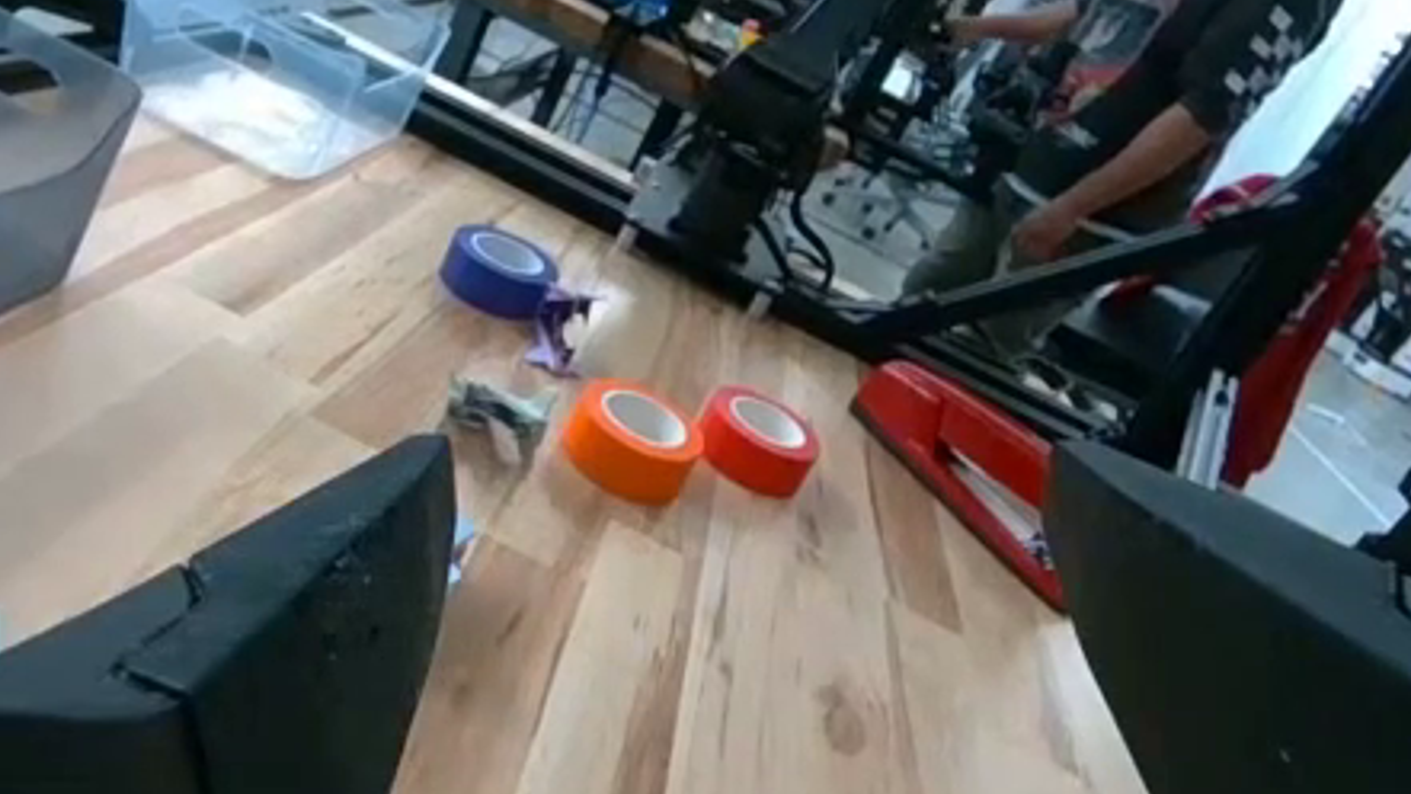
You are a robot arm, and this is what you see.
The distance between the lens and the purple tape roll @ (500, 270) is 55 cm.
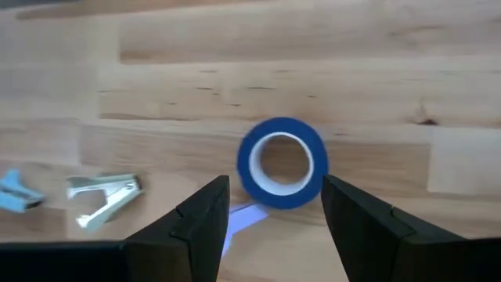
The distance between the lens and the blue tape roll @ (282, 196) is 17 cm.
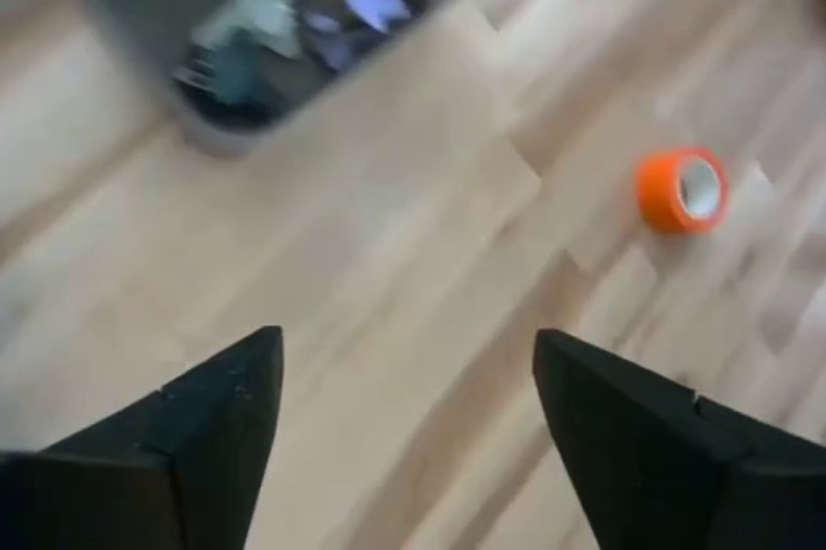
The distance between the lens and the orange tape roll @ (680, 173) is 37 cm.
